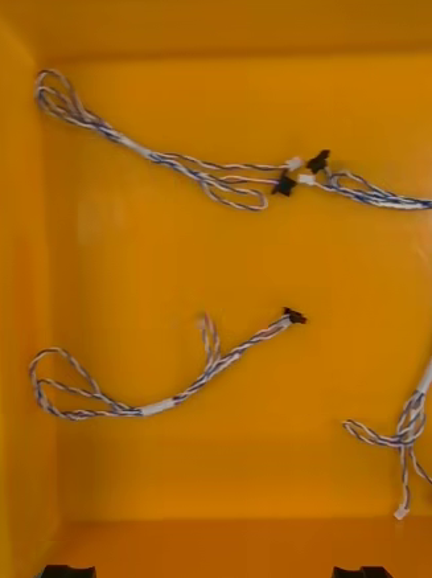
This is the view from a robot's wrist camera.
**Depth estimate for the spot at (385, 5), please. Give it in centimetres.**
25.4

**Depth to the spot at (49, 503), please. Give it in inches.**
11.3

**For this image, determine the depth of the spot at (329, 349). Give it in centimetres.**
29.6

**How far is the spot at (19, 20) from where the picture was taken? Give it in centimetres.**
25.2

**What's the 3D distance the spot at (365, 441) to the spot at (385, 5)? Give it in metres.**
0.225

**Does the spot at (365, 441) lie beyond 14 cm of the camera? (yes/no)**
yes

